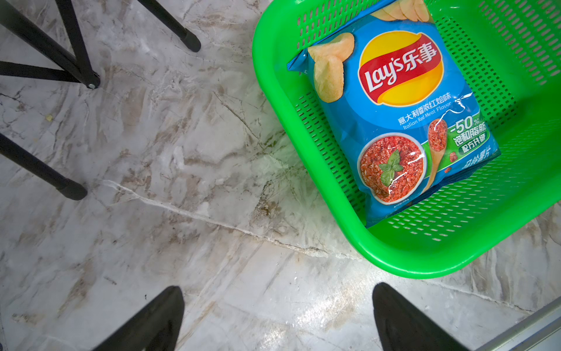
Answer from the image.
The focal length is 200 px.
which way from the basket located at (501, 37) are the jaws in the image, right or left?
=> left
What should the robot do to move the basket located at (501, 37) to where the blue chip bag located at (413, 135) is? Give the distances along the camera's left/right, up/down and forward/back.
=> 16.9 centimetres left, 13.9 centimetres down, 7.7 centimetres back
